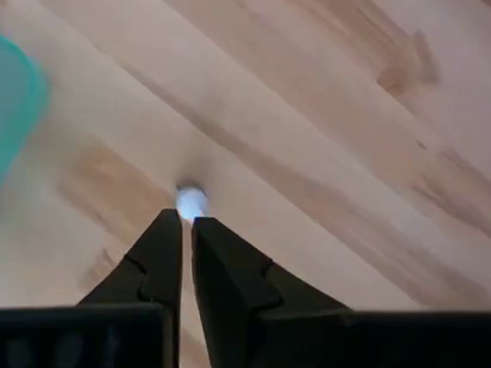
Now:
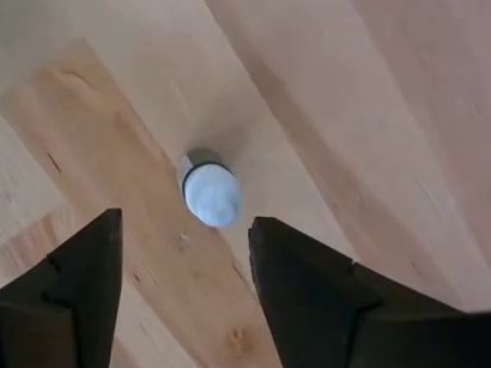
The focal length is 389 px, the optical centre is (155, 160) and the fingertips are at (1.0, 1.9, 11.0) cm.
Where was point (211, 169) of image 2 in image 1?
[187, 190]
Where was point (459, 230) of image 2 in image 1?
[371, 180]
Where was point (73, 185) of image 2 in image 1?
[114, 227]
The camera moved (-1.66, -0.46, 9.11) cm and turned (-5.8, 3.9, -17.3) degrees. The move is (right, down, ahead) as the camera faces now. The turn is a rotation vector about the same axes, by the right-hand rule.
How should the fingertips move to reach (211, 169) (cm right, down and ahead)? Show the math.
Same point in image 1: (187, 190)
Lens distortion: small
Without the rotation = (187, 190) rotated by (5.8, -3.9, 17.3) degrees = (156, 155)
Disparity in x = 156 - 211 = -55 px
Pixels from centre = 156 - 155 = 1 px
Depth = (focal length · move right - pixels from centre · move ahead) / disparity = (389 · (-1.66) - 1 · 9.11) / (-55) = (-645.74 - 9.11) / (-55) = -654.85 / (-55) = 11.9 cm
Right of the camera = (x - centre x) · depth / focal length = (211 - 155) · 11.9 / 389 = 1.7 cm
Down from the camera = (y - centre y) · depth / focal length = (169 - 160) · 11.9 / 389 = 0.3 cm
From the fingertips = (right, down, depth) - fingertips = (1.7, 0.3, 11.9) - (1.0, 1.9, 11.0) = (0.7, -1.6, 0.9) cm
Between the fingers? maybe
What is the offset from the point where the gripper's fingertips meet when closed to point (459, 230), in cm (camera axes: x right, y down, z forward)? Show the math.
Same point in image 1: (371, 180)
Lens distortion: small
Without the rotation = (371, 180) rotated by (5.8, -3.9, 17.3) degrees = (327, 198)
Disparity in x = 327 - 459 = -132 px
Pixels from centre = 327 - 155 = 172 px
Depth = (focal length · move right - pixels from centre · move ahead) / disparity = (389 · (-1.66) - 172 · 9.11) / (-132) = (-645.74 - 1566.92) / (-132) = -2212.66 / (-132) = 16.8 cm
Right of the camera ≈ 13.3 cm
Down from the camera ≈ 3.1 cm
From the fingertips = (right, down, depth) - fingertips = (13.3, 3.1, 16.8) - (1.0, 1.9, 11.0) = (12.3, 1.2, 5.8) cm
Between the fingers? no
